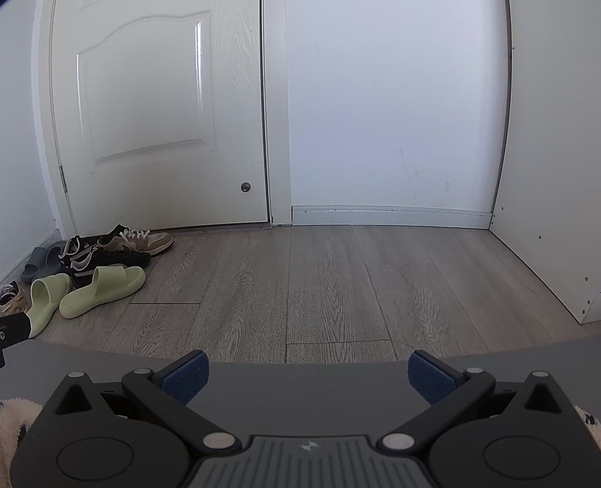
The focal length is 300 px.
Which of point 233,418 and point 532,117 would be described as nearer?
point 233,418

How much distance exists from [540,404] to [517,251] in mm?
967

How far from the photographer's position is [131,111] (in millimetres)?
809

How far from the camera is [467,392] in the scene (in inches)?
2.68

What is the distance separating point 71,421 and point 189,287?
2.273 ft

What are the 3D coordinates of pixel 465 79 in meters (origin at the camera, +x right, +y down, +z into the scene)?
(0.500, -0.532, 0.752)

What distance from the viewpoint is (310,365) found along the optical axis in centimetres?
46.5

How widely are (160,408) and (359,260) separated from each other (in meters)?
0.752

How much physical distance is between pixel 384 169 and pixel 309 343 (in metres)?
0.607

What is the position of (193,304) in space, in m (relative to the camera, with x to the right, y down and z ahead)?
(-0.240, 0.132, 0.645)

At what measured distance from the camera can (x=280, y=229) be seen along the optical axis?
0.970 metres

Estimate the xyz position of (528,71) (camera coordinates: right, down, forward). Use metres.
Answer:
(0.666, -0.551, 0.612)

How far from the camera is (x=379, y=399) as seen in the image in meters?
0.391

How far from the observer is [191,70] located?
768 millimetres

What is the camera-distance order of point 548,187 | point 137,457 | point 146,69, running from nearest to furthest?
point 137,457
point 548,187
point 146,69

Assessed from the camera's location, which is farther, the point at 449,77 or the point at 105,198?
the point at 105,198

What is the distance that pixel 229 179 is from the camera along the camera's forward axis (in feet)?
3.021

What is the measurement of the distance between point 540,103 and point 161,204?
4.031 ft

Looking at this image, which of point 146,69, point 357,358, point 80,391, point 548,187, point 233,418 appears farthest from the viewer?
point 146,69

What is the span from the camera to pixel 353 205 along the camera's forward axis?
0.962 metres

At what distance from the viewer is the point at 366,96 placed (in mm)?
808

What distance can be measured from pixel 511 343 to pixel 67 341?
977 millimetres

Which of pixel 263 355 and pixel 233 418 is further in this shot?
pixel 263 355
